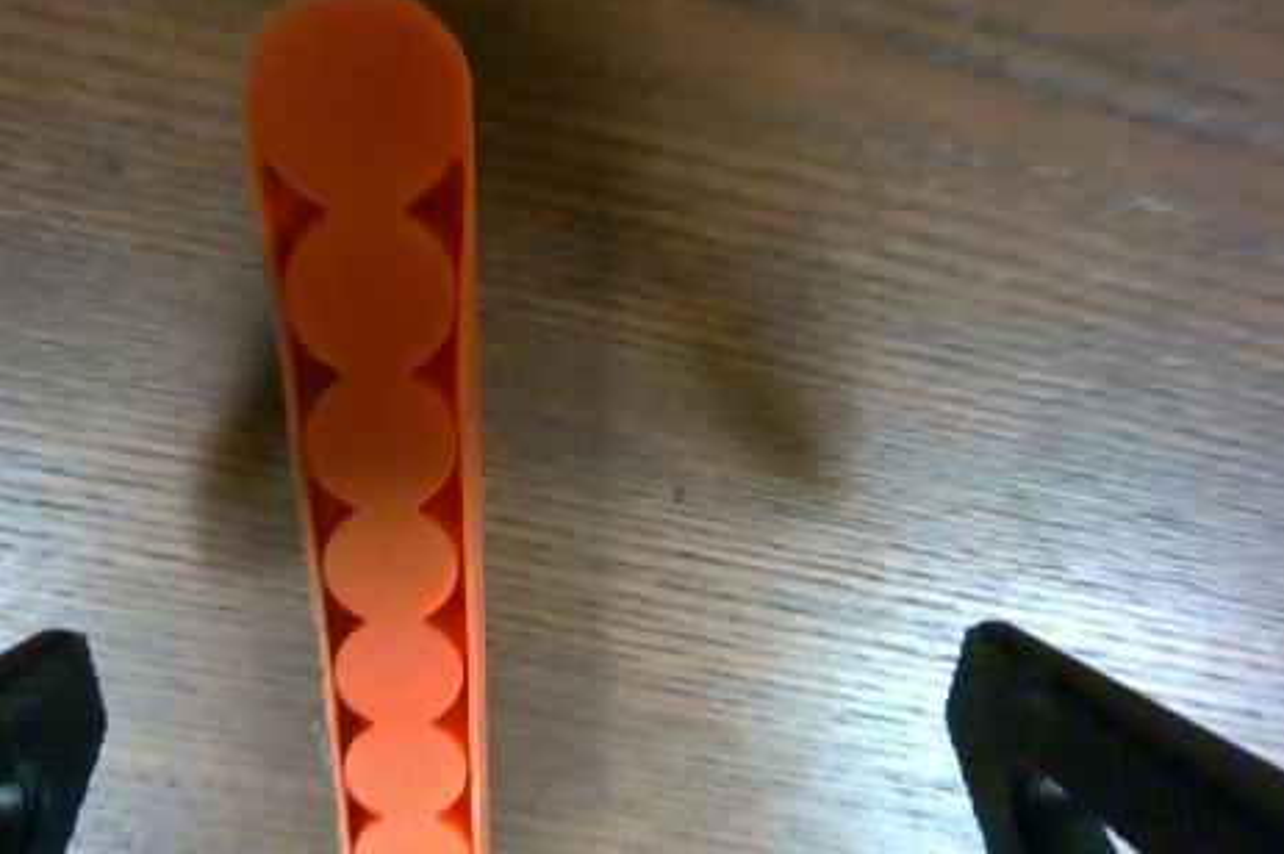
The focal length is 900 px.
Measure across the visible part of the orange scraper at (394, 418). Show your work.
Physical size ≈ 1.7 cm
Endpoints: (293, 421), (479, 417)
Size in the image = √((479 - 293)² + (421 - 417)²) = 186 px
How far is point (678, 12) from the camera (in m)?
0.09
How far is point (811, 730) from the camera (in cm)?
12.1
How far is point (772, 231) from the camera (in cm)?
9.9
